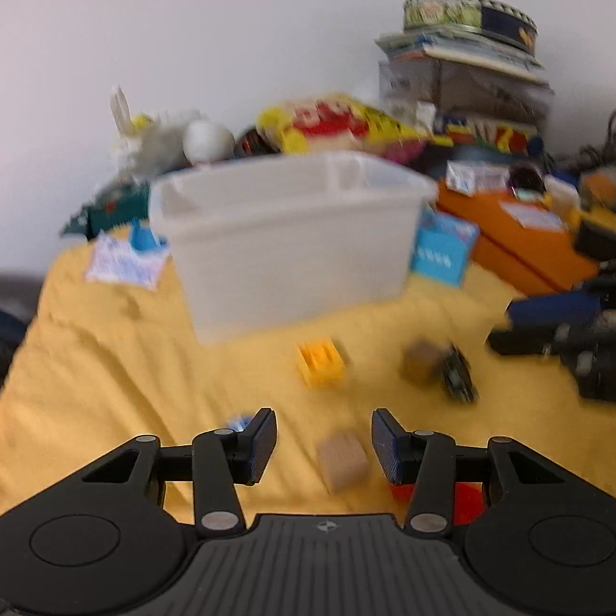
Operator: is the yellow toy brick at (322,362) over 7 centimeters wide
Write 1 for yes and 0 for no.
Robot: 0
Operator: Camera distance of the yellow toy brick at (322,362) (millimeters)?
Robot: 299 millimeters
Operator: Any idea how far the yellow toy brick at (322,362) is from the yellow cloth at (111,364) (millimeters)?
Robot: 203 millimeters
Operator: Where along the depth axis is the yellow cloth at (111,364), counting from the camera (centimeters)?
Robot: 30 centimeters
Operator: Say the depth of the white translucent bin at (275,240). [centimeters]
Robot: 29 centimeters
